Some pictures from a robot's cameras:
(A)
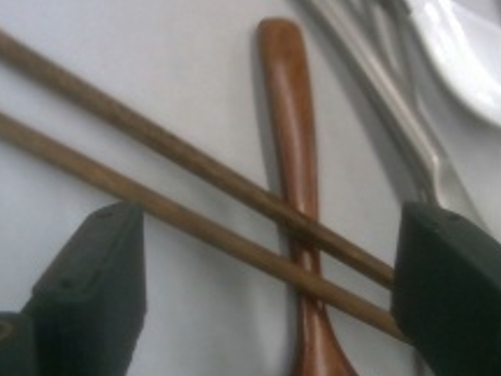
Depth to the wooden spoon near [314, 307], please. 15.3 centimeters
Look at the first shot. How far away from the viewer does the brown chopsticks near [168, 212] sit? 15.1 centimeters
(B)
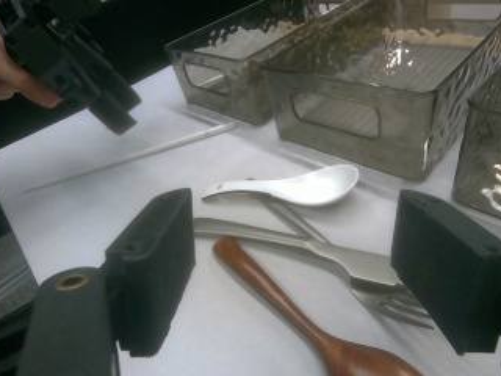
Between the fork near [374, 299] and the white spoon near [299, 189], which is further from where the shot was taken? the white spoon
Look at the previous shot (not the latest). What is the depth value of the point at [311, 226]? 15.8 centimeters
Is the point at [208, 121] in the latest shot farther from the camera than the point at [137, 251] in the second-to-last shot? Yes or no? yes
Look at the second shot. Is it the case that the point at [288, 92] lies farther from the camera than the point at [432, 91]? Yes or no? yes
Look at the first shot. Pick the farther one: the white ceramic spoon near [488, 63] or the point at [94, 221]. the white ceramic spoon near [488, 63]
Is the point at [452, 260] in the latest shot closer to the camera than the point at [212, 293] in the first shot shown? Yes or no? yes
